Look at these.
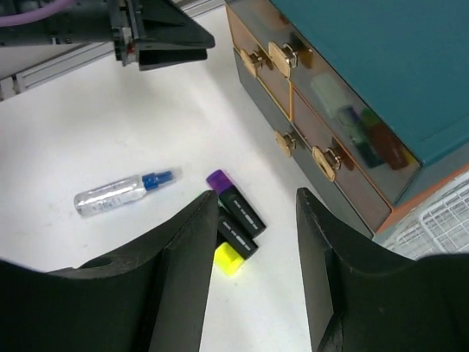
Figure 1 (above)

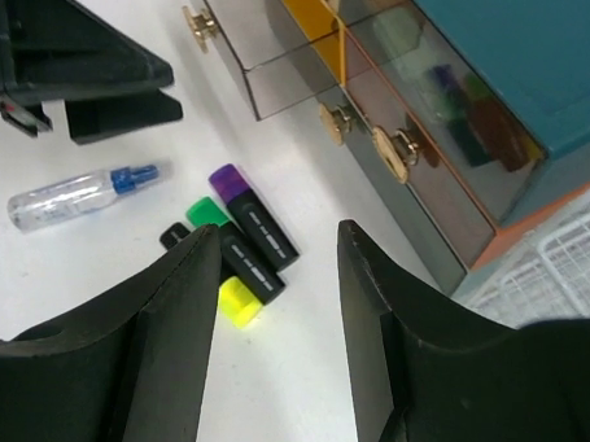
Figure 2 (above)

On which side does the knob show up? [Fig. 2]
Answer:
Left
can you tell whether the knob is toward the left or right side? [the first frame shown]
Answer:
Right
